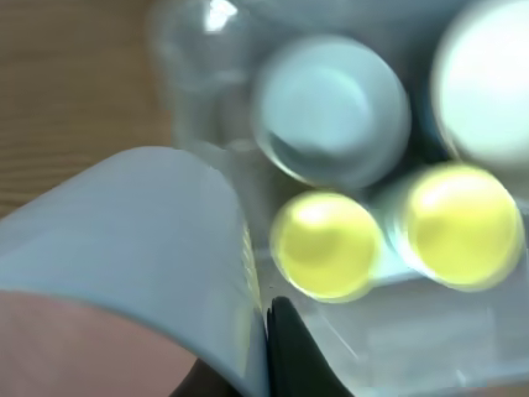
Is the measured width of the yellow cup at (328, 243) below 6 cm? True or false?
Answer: false
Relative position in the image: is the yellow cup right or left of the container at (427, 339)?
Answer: left
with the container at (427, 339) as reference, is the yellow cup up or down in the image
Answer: up
